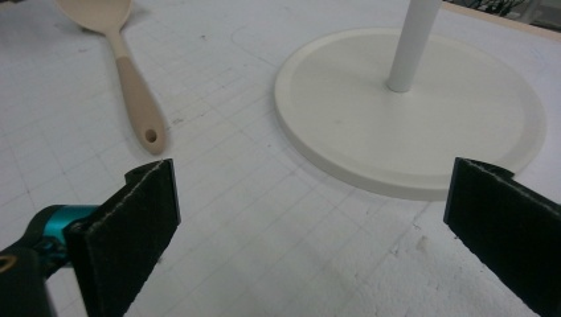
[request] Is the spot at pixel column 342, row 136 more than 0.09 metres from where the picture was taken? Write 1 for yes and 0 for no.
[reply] 1
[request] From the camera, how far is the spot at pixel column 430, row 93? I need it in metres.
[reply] 0.231 metres
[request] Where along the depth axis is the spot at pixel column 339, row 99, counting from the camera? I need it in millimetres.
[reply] 231 millimetres
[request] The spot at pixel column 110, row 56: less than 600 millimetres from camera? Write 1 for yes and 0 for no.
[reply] 1
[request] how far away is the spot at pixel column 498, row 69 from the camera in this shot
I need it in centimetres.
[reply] 25.0 centimetres
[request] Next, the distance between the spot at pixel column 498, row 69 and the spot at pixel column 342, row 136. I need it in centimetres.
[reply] 16.6 centimetres
